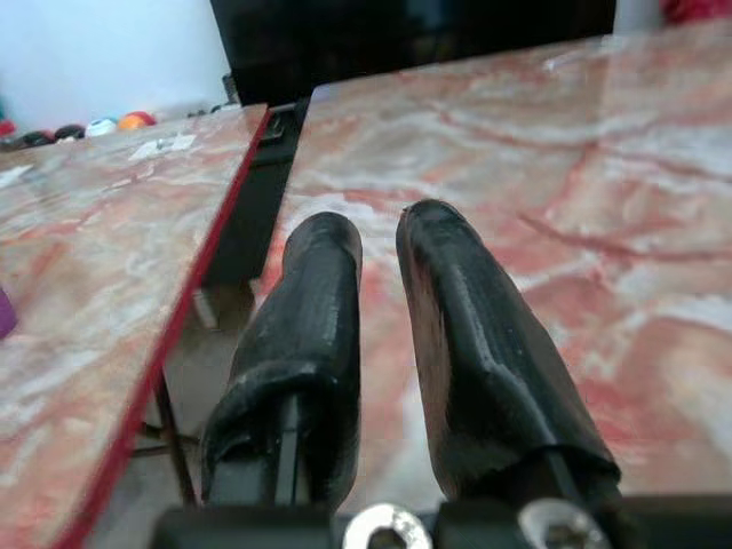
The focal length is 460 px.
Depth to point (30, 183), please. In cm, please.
70.9 cm
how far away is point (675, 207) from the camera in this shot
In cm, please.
32.1 cm
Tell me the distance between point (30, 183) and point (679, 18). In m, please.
1.518 m
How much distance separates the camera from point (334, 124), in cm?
64.5 cm
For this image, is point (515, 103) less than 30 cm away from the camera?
no
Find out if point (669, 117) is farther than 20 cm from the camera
yes
